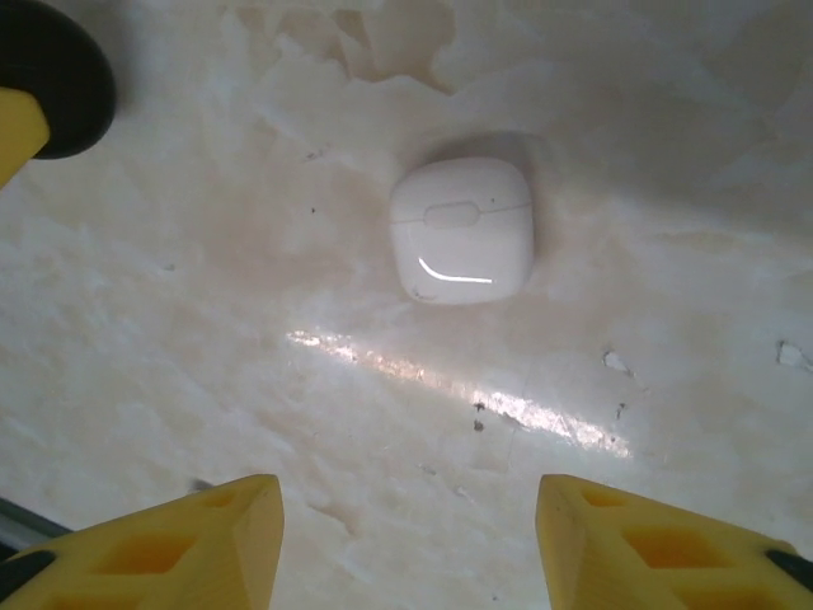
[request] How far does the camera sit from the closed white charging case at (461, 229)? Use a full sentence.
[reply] From the lens, the closed white charging case at (461, 229) is about 14.9 centimetres away.
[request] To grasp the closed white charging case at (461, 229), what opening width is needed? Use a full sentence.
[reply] To fit around the closed white charging case at (461, 229), the fingers should spread 4.3 centimetres.
